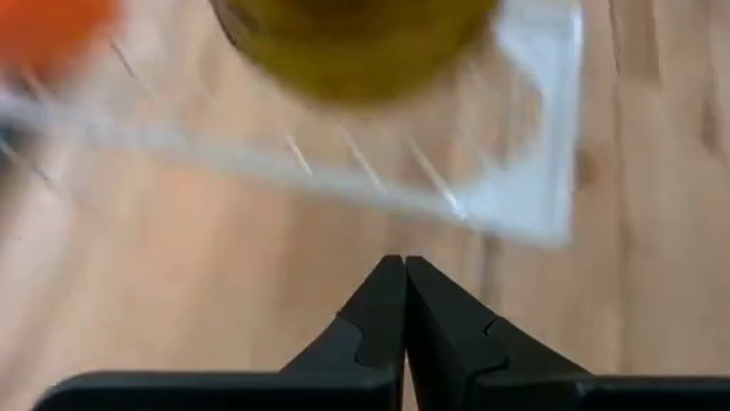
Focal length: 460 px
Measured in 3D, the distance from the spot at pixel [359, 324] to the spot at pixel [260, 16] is 0.127 m.
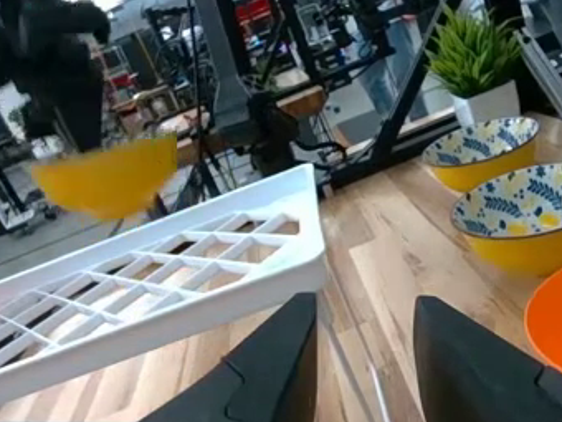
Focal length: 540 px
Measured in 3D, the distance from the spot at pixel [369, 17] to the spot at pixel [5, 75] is 2.200 m.
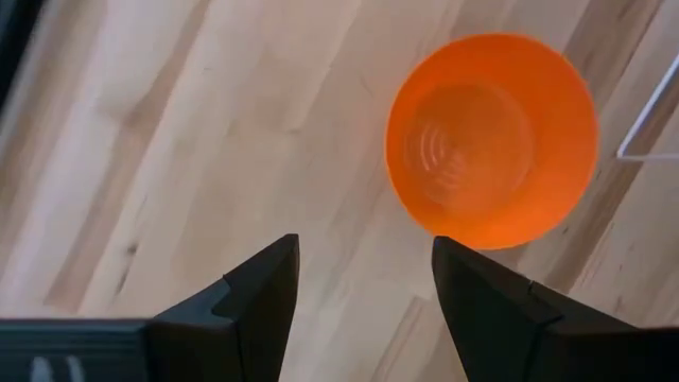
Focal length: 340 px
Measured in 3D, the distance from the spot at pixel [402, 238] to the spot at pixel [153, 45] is 0.215 m.
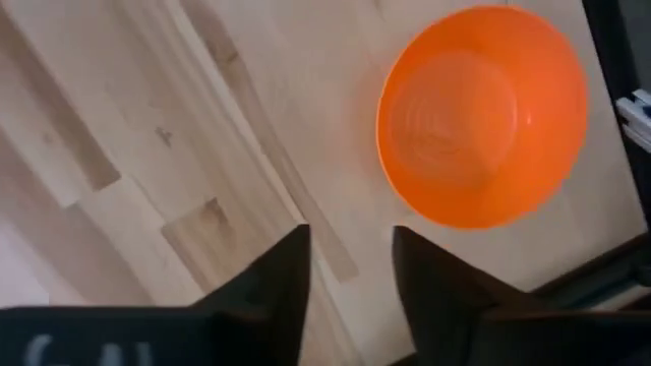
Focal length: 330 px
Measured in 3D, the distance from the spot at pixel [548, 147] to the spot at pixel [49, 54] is 0.318 m.
